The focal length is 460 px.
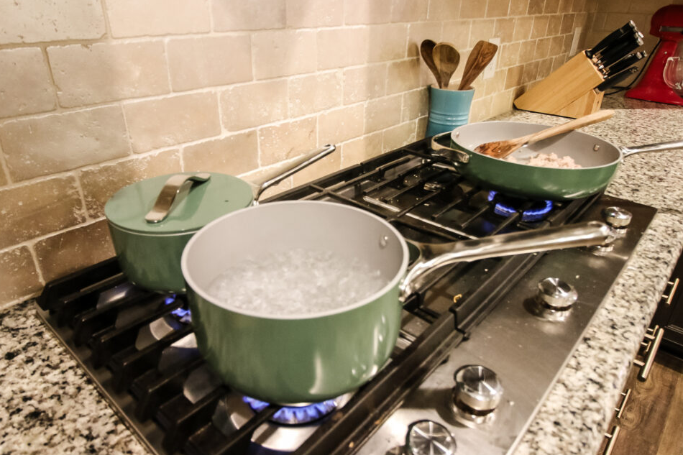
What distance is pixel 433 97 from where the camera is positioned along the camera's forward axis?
3.86 ft

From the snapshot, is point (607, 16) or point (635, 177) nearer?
point (635, 177)

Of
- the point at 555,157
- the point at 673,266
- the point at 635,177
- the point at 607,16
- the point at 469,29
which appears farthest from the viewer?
the point at 607,16

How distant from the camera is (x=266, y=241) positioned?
537 mm

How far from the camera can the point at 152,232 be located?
0.49 m

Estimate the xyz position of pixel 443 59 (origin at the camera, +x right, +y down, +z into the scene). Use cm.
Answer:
(25, -41, 110)

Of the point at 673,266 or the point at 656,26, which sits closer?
the point at 673,266

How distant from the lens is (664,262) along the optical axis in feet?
2.33

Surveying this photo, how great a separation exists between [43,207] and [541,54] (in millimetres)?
1757

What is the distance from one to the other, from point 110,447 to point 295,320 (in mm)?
222

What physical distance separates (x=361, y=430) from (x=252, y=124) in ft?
1.86

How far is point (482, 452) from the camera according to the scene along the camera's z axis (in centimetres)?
40

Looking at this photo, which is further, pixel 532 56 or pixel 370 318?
pixel 532 56

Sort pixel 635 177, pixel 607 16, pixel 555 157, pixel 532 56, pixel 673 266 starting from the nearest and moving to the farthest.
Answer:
pixel 673 266
pixel 555 157
pixel 635 177
pixel 532 56
pixel 607 16

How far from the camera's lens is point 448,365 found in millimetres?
499

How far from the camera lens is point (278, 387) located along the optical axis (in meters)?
0.37

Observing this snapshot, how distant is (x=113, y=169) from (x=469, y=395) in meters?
0.55

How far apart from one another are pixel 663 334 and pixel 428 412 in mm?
1723

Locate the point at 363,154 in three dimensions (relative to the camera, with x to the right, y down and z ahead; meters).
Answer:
(0.05, -0.18, 1.09)

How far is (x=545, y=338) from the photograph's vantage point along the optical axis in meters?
0.54

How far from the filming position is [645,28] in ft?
6.48

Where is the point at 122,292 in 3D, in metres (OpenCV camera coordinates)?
(-0.29, 0.09, 0.60)

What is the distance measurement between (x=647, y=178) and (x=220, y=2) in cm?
97
